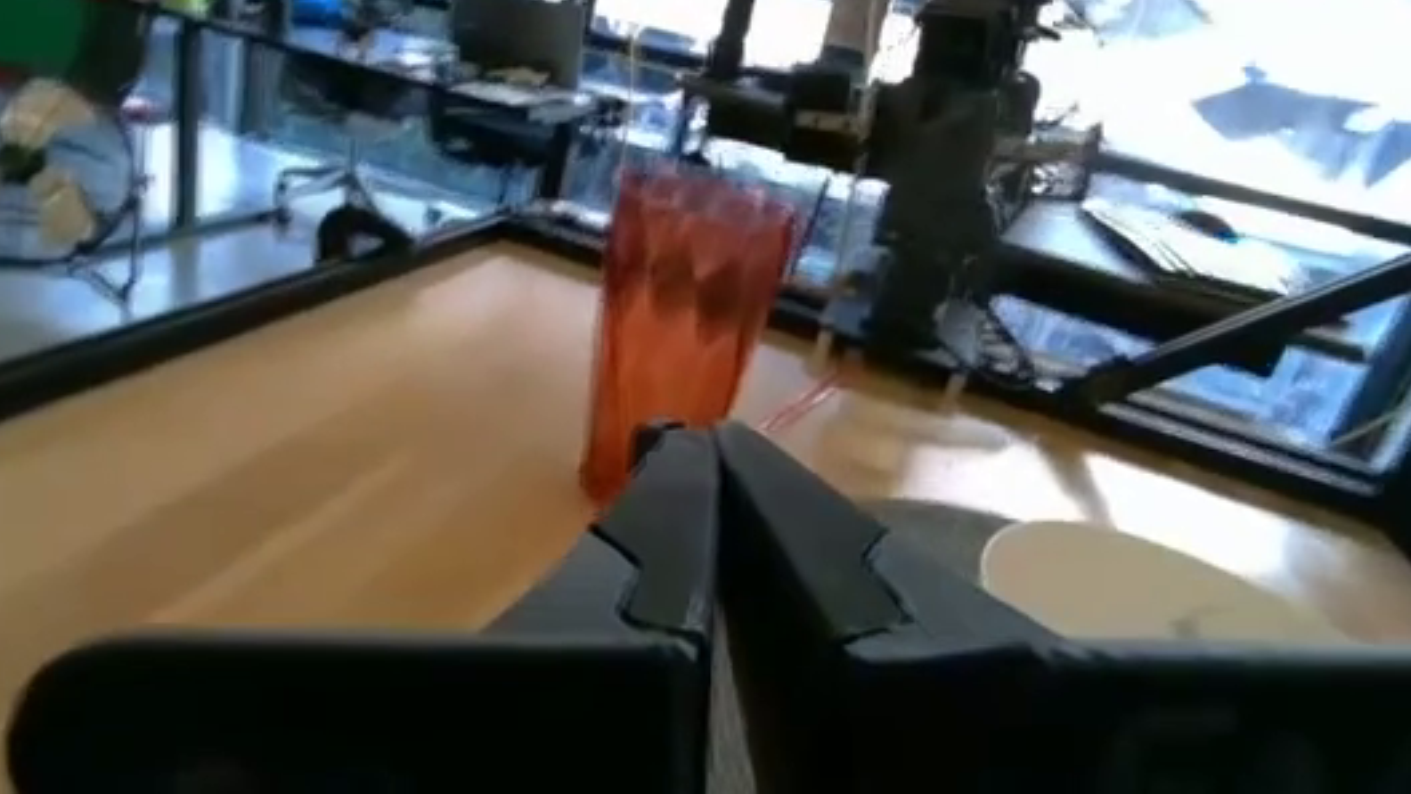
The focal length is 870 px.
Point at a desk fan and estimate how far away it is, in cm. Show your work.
Location: (12, 177)
Edges: (6, 267), (17, 75)
Size in pixels = sqrt((17 - 6)^2 + (267 - 75)^2) = 192 px
Real size: about 60.6 cm
Distance from the camera = focal length * real size / size in pixels = 870 * 60.6 / 192 = 274.6 cm
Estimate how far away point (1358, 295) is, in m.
0.61
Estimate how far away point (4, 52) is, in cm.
332.4
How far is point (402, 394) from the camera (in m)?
0.51
